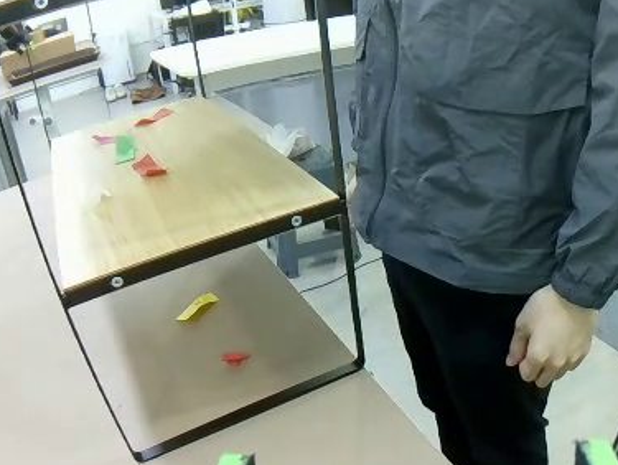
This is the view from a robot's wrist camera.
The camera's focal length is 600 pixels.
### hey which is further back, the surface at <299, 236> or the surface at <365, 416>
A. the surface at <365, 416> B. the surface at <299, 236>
B

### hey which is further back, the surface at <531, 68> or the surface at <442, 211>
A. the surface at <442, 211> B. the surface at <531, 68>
A

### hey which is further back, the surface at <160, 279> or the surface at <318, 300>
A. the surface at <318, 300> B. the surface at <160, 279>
A

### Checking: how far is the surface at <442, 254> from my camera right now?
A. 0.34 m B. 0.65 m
B

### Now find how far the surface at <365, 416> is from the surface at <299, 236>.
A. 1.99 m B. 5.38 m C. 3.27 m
A

